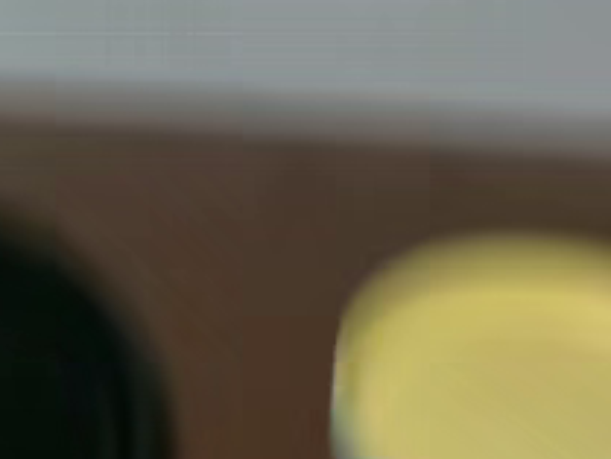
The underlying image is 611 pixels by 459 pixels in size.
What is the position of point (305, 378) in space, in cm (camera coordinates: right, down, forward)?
(-0.1, 6.2, 41.0)

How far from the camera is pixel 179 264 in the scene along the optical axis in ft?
1.562

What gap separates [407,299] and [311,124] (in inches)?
9.39

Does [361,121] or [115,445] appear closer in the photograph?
[115,445]

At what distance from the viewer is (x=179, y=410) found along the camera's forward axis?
0.387 metres

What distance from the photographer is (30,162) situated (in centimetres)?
55.1

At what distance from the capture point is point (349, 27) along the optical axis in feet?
1.936

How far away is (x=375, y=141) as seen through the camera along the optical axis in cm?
61.4

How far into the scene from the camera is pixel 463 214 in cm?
54.1

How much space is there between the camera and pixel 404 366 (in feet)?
1.308

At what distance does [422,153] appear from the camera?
603 millimetres

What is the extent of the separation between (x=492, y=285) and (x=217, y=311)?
0.411 feet

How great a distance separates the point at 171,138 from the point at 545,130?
243 mm

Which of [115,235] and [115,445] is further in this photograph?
[115,235]

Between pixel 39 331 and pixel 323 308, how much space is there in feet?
0.431

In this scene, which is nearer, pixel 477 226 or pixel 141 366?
pixel 141 366

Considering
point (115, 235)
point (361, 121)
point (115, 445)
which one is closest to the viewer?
point (115, 445)

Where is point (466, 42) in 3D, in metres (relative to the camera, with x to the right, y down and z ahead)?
(0.100, -0.118, 0.596)

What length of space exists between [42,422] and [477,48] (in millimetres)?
364

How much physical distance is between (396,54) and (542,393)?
267mm

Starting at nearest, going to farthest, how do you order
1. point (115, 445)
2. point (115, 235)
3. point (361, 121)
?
point (115, 445) → point (115, 235) → point (361, 121)

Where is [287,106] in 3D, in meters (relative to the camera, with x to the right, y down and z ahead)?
(-0.012, -0.081, 0.618)

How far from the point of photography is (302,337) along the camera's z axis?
0.434 m
